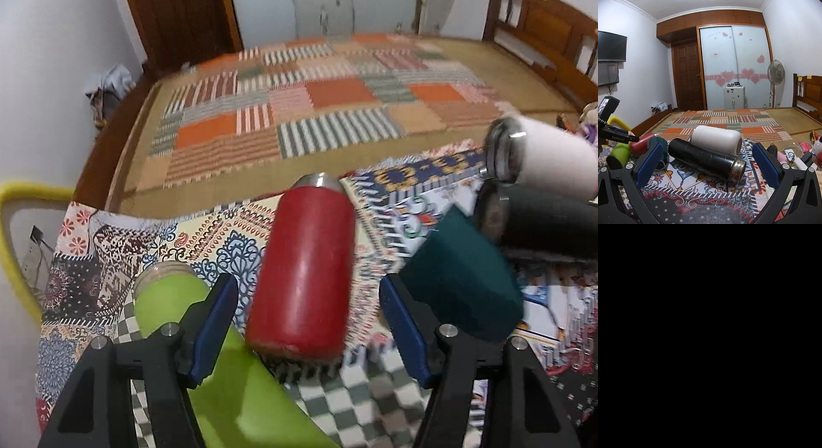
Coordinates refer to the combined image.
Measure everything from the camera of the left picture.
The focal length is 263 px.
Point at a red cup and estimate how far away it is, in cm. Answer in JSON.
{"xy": [304, 273], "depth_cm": 14.0}
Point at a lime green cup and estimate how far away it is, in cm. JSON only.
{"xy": [240, 396], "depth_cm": 10.1}
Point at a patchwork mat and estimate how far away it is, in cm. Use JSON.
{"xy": [308, 107], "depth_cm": 66.2}
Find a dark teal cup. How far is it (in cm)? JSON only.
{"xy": [462, 277], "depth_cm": 11.8}
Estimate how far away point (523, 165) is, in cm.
16.4
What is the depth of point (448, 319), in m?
0.125
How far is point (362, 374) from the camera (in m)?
0.149
